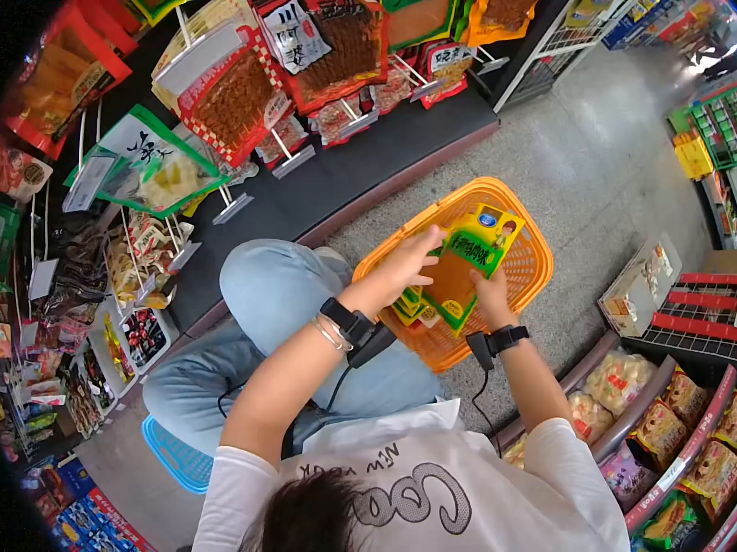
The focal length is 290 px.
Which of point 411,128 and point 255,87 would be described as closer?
point 255,87

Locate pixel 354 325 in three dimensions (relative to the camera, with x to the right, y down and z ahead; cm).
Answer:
(-1.6, 5.7, 32.6)

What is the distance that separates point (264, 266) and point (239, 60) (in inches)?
12.07

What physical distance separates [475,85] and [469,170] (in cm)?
29.6

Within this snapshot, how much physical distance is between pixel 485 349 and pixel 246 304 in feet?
1.256

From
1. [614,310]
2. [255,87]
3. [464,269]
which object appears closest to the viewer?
[255,87]

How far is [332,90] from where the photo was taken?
395 mm

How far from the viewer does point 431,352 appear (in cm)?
69.3

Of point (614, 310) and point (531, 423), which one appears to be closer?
point (531, 423)

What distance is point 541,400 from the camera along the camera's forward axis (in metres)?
0.335

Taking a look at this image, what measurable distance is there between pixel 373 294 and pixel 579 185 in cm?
102.6

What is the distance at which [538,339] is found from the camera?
2.751 ft

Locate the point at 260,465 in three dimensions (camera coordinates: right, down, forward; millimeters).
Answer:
(-116, 191, 228)

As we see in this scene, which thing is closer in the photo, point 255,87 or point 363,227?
point 255,87

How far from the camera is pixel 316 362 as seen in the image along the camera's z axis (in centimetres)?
30.4

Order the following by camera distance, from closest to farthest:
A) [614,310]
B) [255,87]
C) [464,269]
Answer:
[255,87], [464,269], [614,310]

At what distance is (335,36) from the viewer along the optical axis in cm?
28.6

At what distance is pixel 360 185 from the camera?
832 millimetres

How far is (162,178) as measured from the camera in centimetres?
33.1

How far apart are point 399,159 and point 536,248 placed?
465 millimetres

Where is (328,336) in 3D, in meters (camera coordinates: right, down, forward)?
(-0.045, 0.068, 0.313)

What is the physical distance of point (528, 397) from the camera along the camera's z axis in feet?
1.151

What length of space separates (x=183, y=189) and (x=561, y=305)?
1.124m
